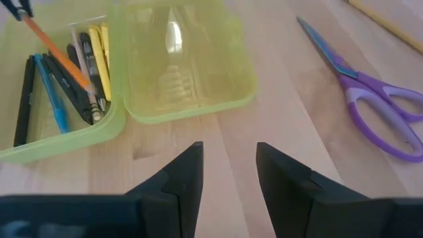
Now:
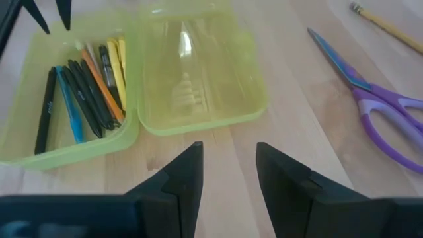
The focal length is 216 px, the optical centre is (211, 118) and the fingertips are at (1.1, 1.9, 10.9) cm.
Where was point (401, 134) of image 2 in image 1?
[386, 122]
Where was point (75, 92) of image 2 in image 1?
[59, 80]
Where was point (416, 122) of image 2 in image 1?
[400, 110]
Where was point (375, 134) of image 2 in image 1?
[360, 122]
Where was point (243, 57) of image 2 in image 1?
[231, 43]
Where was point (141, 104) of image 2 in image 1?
[126, 92]
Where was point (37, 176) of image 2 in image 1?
[15, 169]
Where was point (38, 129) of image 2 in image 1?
[17, 120]
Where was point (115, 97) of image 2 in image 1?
[98, 86]
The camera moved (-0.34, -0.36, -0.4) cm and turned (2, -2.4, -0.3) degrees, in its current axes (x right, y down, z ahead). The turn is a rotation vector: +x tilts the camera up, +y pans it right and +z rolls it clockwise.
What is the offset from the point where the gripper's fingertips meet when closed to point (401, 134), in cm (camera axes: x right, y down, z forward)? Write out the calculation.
Same point in image 1: (386, 122)
Lens distortion: small
Corrected for the turn = (386, 122) rotated by (-2, 2.4, 0.3) degrees = (402, 131)
Parallax in y = 131 - 134 = -3 px, too small to triangulate
Estimated depth: about 20.6 cm
Right of the camera: about 18.5 cm
Down from the camera: about 1.6 cm
Offset = (right, down, depth) - fingertips = (18.5, 1.6, 20.6) - (1.1, 1.9, 10.9) = (17.4, -0.3, 9.7) cm
Between the fingers? no
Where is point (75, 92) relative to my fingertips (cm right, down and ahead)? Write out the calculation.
Same point in image 1: (59, 80)
Lens distortion: small
Corrected for the turn = (59, 80) rotated by (-2, 2.4, 0.3) degrees = (73, 88)
Parallax in y = 88 - 92 = -4 px, too small to triangulate
Estimated depth: about 27.3 cm
Right of the camera: about -17.4 cm
Down from the camera: about -3.2 cm
Offset = (right, down, depth) - fingertips = (-17.4, -3.2, 27.3) - (1.1, 1.9, 10.9) = (-18.5, -5.1, 16.4) cm
Between the fingers? no
